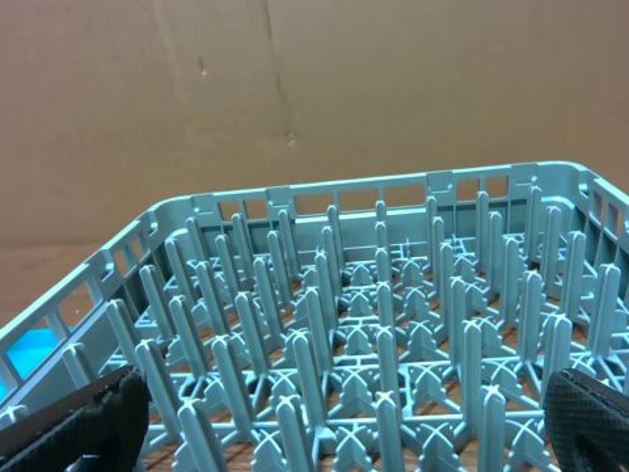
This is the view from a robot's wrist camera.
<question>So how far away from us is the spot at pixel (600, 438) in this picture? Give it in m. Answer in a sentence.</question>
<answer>The depth of the spot at pixel (600, 438) is 0.072 meters.</answer>
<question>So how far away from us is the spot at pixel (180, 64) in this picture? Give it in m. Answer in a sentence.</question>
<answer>The depth of the spot at pixel (180, 64) is 0.573 meters.</answer>
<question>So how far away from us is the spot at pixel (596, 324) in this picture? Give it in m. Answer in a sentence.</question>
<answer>The depth of the spot at pixel (596, 324) is 0.316 meters.</answer>
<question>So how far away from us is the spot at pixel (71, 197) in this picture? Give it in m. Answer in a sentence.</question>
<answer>The depth of the spot at pixel (71, 197) is 0.698 meters.</answer>
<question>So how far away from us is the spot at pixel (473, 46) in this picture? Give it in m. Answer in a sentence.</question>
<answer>The depth of the spot at pixel (473, 46) is 0.498 meters.</answer>
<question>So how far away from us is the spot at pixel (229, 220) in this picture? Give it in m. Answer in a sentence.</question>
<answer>The depth of the spot at pixel (229, 220) is 0.531 meters.</answer>
